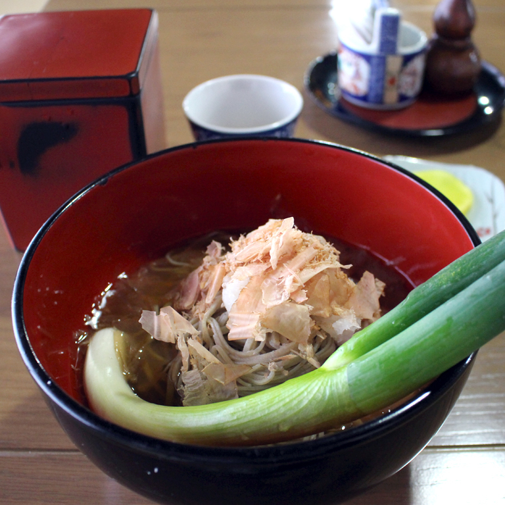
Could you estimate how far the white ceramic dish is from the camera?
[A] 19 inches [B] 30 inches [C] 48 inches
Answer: [A] 19 inches
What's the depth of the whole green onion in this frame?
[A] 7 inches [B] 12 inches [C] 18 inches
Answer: [B] 12 inches
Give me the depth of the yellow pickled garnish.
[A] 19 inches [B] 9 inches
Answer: [A] 19 inches
